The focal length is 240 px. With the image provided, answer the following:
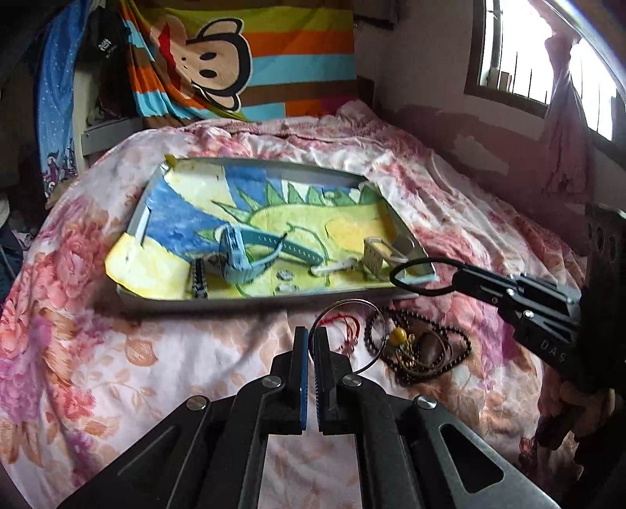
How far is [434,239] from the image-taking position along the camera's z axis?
0.348m

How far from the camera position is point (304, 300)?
0.218 metres

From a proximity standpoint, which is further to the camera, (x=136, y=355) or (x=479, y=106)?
(x=479, y=106)

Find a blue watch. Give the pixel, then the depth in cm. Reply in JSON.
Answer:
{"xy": [238, 260], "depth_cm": 20.3}

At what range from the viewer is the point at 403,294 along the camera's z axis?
27.3 centimetres

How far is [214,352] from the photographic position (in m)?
0.173

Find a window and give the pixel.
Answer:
(543, 59)

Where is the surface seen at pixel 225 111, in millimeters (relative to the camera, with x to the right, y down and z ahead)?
(-477, -917, 1082)

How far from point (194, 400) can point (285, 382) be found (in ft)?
0.108

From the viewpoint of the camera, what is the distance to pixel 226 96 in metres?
1.066

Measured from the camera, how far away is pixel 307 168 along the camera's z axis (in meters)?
0.380

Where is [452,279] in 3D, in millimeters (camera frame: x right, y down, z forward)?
(109, 5, 160)

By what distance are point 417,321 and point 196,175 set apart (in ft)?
1.191

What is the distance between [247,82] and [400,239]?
1.452m

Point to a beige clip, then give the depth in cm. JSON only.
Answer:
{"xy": [377, 255], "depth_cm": 26.7}

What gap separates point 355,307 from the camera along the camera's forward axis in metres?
0.254

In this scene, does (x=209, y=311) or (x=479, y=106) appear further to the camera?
(x=479, y=106)

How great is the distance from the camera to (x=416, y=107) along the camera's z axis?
3.838 feet

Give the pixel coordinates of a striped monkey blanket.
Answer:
(242,67)

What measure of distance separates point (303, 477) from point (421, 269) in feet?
0.875

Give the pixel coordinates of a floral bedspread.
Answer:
(98, 352)

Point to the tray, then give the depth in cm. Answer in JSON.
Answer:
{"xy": [250, 304], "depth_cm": 20.0}

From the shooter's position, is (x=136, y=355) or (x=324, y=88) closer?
(x=136, y=355)
